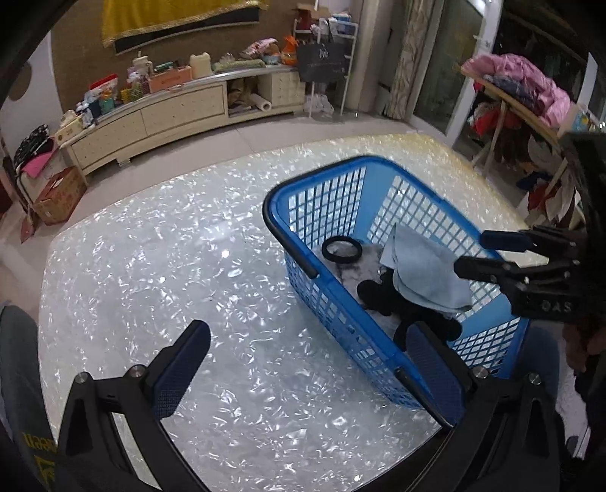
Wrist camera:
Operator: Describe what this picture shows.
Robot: A plastic laundry-style basket holding cloth items sits on a shiny, pearly white table in a cluttered room, with black gripper parts in the foreground and a long, low cabinet along the back wall.
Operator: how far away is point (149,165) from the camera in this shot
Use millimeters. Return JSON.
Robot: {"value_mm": 1119}
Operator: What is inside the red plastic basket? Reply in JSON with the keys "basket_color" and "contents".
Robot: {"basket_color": "blue, not red", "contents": "a folded light grey-blue cloth, other grey and black fabric items, and a black ring-shaped item"}
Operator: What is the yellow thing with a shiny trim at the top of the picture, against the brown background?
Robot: It looks like a piece of yellow cloth hanging down.
